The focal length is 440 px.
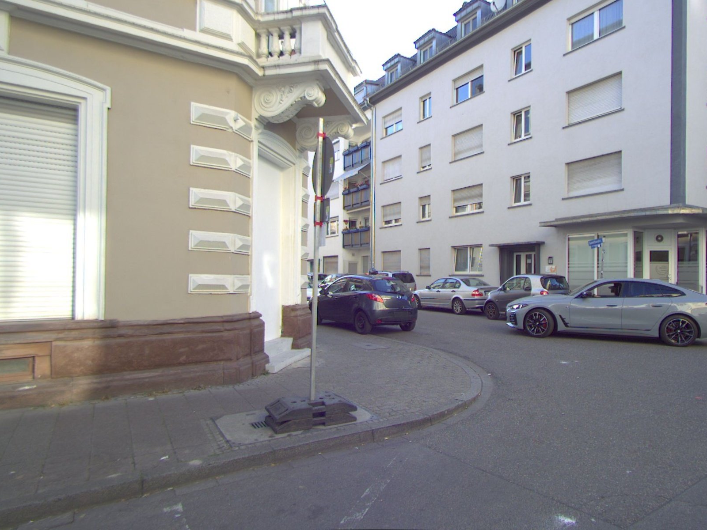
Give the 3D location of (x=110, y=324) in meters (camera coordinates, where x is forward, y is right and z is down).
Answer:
(5.32, -2.86, 0.67)

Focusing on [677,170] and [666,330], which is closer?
[666,330]

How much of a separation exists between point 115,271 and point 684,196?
51.8ft

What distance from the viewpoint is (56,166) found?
17.6 ft

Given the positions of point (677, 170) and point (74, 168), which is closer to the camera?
point (74, 168)

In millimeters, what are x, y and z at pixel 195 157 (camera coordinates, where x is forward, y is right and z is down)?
(5825, -2050, -1339)

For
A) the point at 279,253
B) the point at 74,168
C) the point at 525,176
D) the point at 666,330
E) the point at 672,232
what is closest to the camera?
the point at 74,168

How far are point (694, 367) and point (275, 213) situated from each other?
7.44m

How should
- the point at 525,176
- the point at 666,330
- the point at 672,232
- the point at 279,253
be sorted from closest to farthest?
1. the point at 279,253
2. the point at 666,330
3. the point at 672,232
4. the point at 525,176

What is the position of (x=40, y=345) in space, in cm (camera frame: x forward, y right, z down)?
(500, -342, 85)

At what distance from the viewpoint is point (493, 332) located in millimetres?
10580

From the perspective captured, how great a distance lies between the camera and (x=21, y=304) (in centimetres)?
521

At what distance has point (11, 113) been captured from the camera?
5.18 metres

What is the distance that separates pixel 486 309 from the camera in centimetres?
1491

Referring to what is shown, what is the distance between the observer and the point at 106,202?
5.38m

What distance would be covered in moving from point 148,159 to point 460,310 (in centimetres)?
1335

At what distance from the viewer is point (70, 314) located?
528 cm

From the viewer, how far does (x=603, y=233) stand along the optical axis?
15.2 m

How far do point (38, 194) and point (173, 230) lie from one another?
1453 mm

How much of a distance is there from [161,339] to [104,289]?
86 cm

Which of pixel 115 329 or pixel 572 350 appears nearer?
pixel 115 329

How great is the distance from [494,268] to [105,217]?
16965 millimetres

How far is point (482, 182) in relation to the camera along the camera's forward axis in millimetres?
20122
